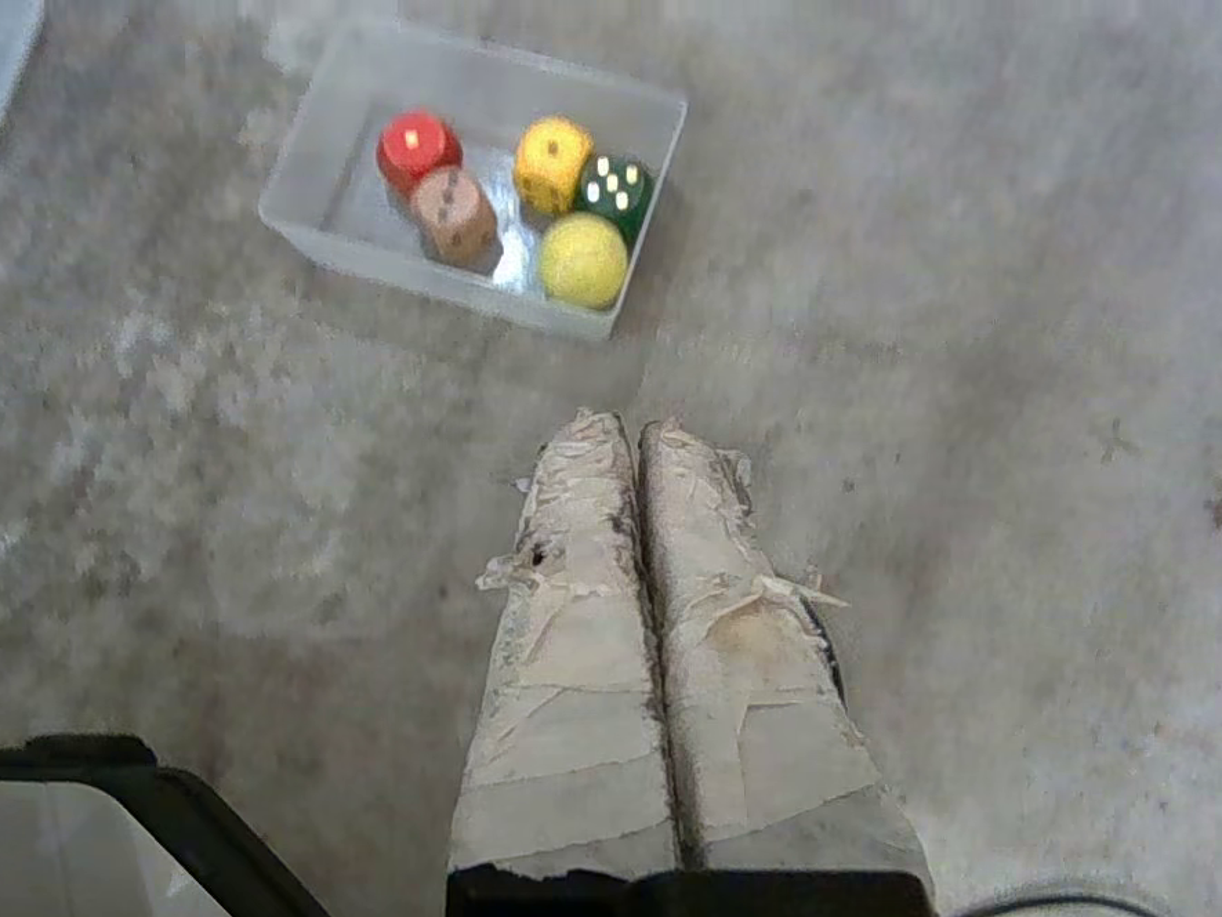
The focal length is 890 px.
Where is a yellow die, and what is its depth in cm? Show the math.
Position in the image: (555, 147)
Edges: (533, 209), (566, 118)
Span in the image = sqrt((566 - 533)**2 + (209 - 118)**2) = 97 px
Real span ~ 6.7 cm
Depth = focal length * real span / span in the image = 890 * 6.7 / 97 = 61.5 cm
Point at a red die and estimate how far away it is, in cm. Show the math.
Position in the image: (420, 147)
Edges: (379, 170), (449, 127)
Span in the image = sqrt((449 - 379)**2 + (170 - 127)**2) = 82 px
Real span ~ 6.0 cm
Depth = focal length * real span / span in the image = 890 * 6.0 / 82 = 65.1 cm
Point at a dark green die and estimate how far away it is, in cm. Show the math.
Position in the image: (616, 177)
Edges: (577, 186), (647, 209)
Span in the image = sqrt((647 - 577)**2 + (209 - 186)**2) = 74 px
Real span ~ 5.2 cm
Depth = focal length * real span / span in the image = 890 * 5.2 / 74 = 62.5 cm
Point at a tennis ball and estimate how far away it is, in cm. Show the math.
Position in the image: (580, 243)
Edges: (574, 303), (592, 214)
Span in the image = sqrt((592 - 574)**2 + (303 - 214)**2) = 91 px
Real span ~ 6.3 cm
Depth = focal length * real span / span in the image = 890 * 6.3 / 91 = 61.6 cm
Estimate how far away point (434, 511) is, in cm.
64.5
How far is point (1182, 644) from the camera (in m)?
0.60
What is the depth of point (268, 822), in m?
0.61
